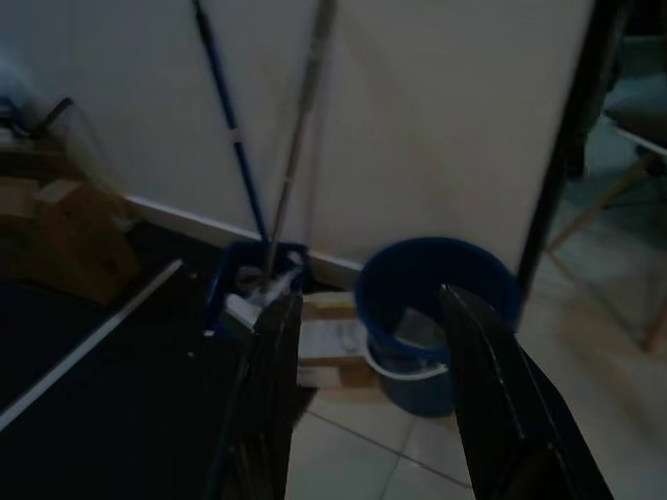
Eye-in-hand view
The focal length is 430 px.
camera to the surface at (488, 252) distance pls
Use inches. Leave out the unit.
32.5

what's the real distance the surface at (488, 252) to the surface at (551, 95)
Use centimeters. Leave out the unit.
31.1

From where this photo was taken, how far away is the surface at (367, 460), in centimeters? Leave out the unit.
84.1

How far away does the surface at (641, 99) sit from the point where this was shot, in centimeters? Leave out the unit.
86.3

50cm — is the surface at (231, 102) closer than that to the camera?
No

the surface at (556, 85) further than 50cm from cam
Yes

